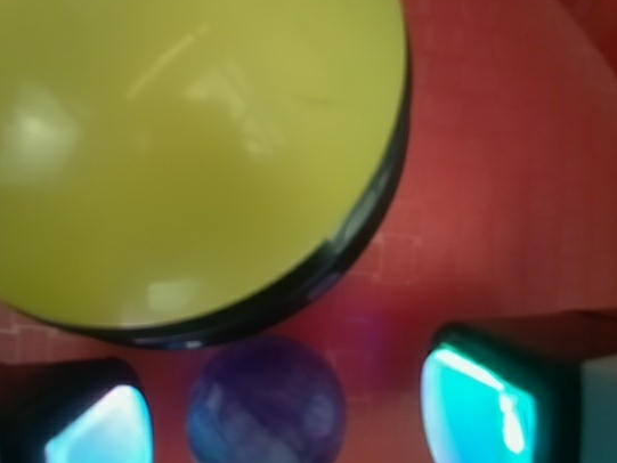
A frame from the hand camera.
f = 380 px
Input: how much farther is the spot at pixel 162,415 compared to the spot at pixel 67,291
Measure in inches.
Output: 1.3 inches
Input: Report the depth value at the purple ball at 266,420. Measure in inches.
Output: 2.0 inches
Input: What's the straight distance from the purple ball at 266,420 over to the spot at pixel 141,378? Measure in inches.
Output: 1.4 inches
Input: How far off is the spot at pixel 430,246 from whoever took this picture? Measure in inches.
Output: 3.1 inches
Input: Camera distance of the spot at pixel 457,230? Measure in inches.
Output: 3.2 inches
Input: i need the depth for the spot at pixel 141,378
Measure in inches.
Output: 2.8 inches
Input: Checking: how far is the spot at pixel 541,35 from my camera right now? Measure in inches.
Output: 3.4 inches
